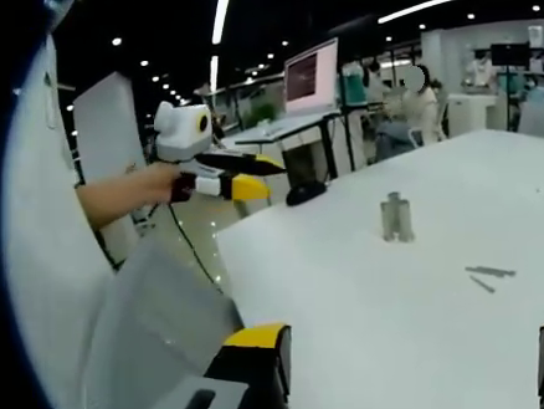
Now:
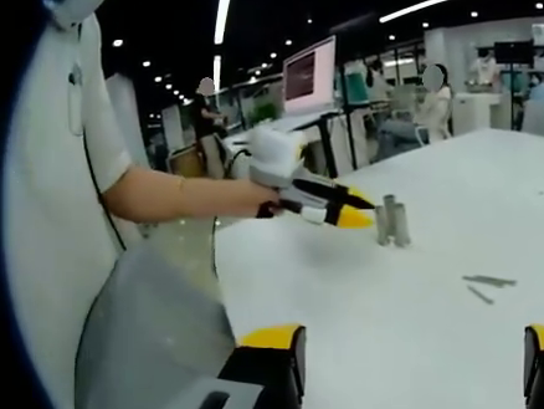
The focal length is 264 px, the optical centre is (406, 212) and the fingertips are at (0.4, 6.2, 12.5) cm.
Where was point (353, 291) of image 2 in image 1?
[359, 283]
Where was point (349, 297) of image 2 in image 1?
[356, 289]
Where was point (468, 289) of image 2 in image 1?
[471, 279]
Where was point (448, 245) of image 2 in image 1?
[450, 240]
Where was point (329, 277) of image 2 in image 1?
[335, 271]
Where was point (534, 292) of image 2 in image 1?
[534, 284]
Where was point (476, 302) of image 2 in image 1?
[479, 292]
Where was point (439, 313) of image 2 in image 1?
[443, 303]
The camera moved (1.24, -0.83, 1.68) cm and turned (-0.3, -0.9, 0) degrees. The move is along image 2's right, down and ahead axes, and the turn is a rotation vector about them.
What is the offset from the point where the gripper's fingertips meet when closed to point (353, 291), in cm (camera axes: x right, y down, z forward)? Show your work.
Same point in image 1: (359, 283)
Lens distortion: too large to triangulate
Estimated depth ~ 31.8 cm
Right of the camera ~ -6.7 cm
Down from the camera ~ 10.0 cm
From the fingertips = (right, down, depth) - fingertips = (-6.7, 10.0, 31.8) - (0.4, 6.2, 12.5) = (-7.1, 3.8, 19.3) cm
Between the fingers? no
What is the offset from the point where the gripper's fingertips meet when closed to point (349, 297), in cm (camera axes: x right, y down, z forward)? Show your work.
Same point in image 1: (356, 289)
Lens distortion: too large to triangulate
Estimated depth ~ 30.9 cm
Right of the camera ~ -7.0 cm
Down from the camera ~ 10.5 cm
From the fingertips = (right, down, depth) - fingertips = (-7.0, 10.5, 30.9) - (0.4, 6.2, 12.5) = (-7.4, 4.3, 18.4) cm
Between the fingers? no
